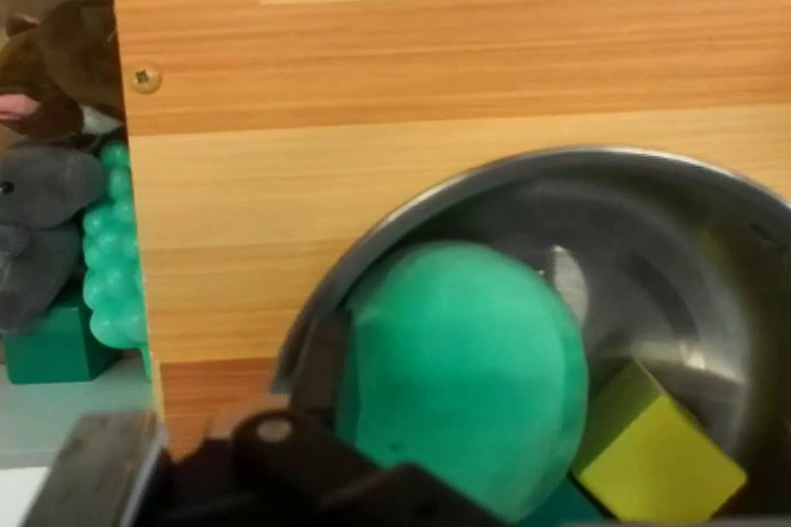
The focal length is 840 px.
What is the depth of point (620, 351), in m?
0.222
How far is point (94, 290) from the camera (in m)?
0.293
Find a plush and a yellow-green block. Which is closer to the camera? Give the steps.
Plush: pixel (17, 197), depth ≈ 28.3 cm
Yellow-green block: pixel (653, 468), depth ≈ 20.4 cm
Compare the depths: 20.4 < 28.3
Closer: yellow-green block
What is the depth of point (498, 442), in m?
0.176
